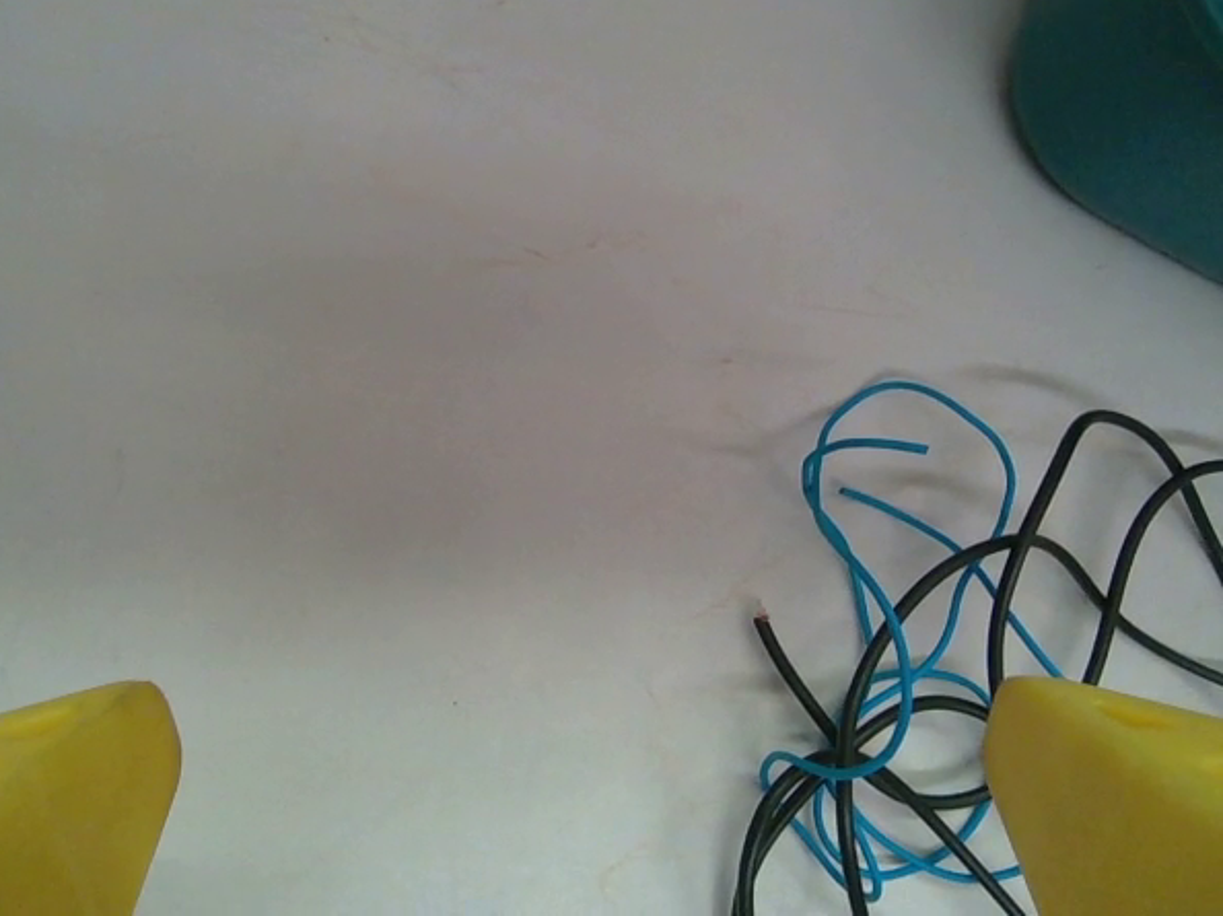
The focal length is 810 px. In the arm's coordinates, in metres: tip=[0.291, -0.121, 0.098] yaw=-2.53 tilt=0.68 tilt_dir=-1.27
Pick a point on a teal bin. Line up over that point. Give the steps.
Teal bin: pixel (1114, 77)
Going straight down, the gripper lands at: (486, 657)
Error right in the picture ≈ 0.138 m
Error up in the picture ≈ 0.127 m
Picture right, in the arm's axes = (cos(yaw), sin(yaw)) = (cos(-2.53), sin(-2.53)) = (-0.819, -0.574)
Picture up, in the arm's axes = (-sin(yaw), cos(yaw)) = (0.574, -0.819)
Move = error right × picture right + error up × picture up = 0.138 × (-0.819, -0.574) + 0.127 × (0.574, -0.819) = (-0.040, -0.183) m
New position = tip + move = (0.291, -0.121) + (-0.040, -0.183) = (0.251, -0.304) m
Distance to move = √((-0.040)² + (-0.183)²) = 0.187 m
Already lined up (within 0.02 m)? 0.187 ≥ 0.02, so no
